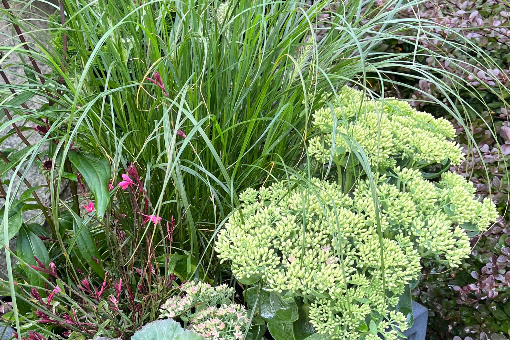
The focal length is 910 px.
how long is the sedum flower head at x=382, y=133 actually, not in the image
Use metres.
0.188m
